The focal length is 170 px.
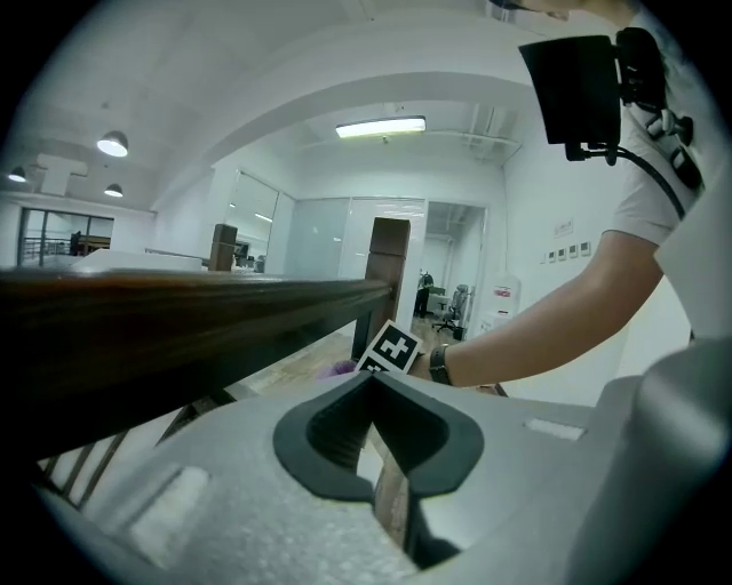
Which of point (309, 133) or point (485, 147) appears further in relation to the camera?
point (309, 133)

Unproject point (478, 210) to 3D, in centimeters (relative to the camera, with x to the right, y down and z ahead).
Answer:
(171.6, -120.6, 231.7)

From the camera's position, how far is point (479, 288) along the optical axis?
2.180 meters

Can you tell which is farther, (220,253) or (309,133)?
(309,133)

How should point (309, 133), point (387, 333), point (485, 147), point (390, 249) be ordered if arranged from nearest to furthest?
point (387, 333) < point (390, 249) < point (485, 147) < point (309, 133)

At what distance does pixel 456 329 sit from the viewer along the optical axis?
3.369 metres

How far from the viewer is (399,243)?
0.666 meters

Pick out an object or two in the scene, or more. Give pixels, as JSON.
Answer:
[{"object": "rail", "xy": [172, 314]}]

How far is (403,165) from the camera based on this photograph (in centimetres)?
241.1

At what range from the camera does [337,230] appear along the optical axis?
282.5cm

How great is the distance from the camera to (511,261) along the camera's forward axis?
180.8 centimetres

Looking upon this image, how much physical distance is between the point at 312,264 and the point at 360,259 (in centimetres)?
92.4

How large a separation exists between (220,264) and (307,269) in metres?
1.944

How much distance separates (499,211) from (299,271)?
344.6 centimetres

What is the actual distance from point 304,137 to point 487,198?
3230 mm

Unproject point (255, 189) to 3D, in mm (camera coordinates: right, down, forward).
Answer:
(-1836, -1599, 2283)

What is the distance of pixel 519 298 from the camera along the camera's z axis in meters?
1.525

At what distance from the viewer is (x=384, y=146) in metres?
2.468
